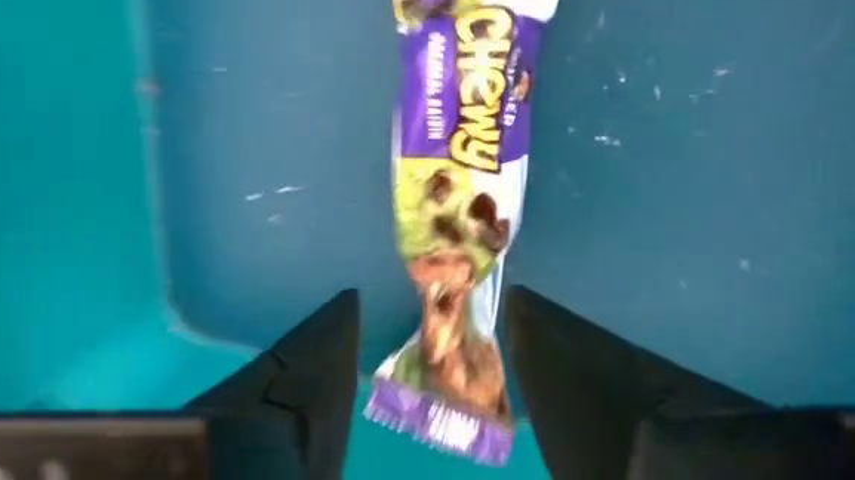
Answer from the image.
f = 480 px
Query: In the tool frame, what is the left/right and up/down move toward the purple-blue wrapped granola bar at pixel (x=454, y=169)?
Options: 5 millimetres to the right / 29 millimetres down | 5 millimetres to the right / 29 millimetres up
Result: 5 millimetres to the right / 29 millimetres up
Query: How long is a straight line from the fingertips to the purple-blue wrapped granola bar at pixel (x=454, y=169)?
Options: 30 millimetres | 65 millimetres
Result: 30 millimetres
